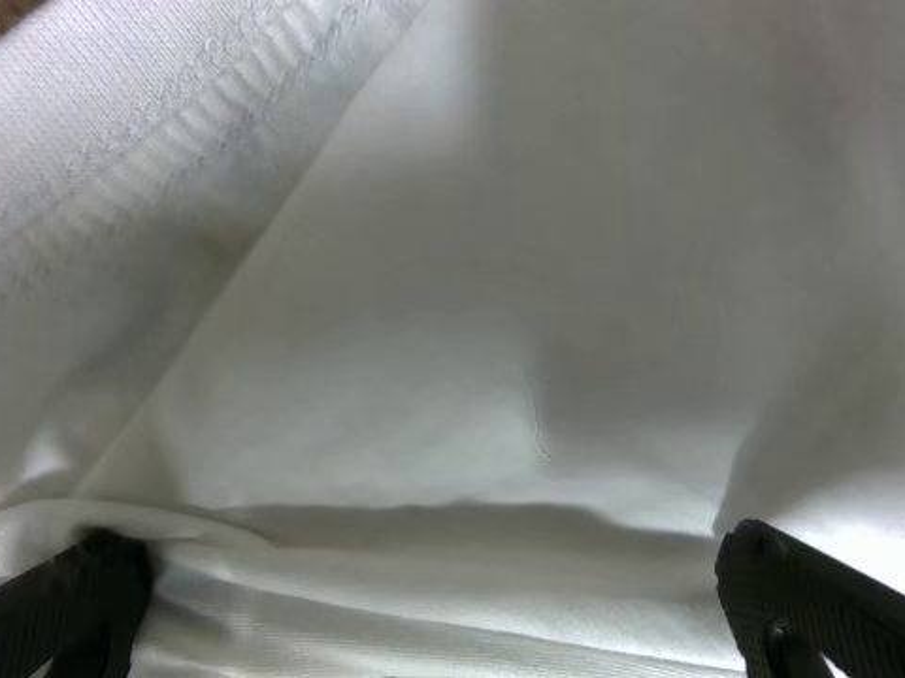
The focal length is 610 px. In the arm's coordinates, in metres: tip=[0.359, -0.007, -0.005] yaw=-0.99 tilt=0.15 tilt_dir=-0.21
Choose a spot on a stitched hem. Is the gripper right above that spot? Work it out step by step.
Stitched hem: pixel (164, 130)
Spot straight below the gripper: (425, 534)
Error right in the picture: about -0.035 m
Error up in the picture: about 0.062 m
Picture right, in the arm's axes = (cos(yaw), sin(yaw)) = (cos(-0.99), sin(-0.99)) = (0.549, -0.836)
Picture up, in the arm's axes = (-sin(yaw), cos(yaw)) = (0.836, 0.549)
Move = error right * picture right + error up * picture up = -0.035 * (0.549, -0.836) + 0.062 * (0.836, 0.549) = (0.033, 0.063) m
Target = tip + move = (0.359, -0.007) + (0.033, 0.063) = (0.392, 0.056) m
Distance to move = sqrt(0.033^2 + 0.063^2) = 0.071 m
Lined up (within 0.02 m)? 0.071 >= 0.02, so no
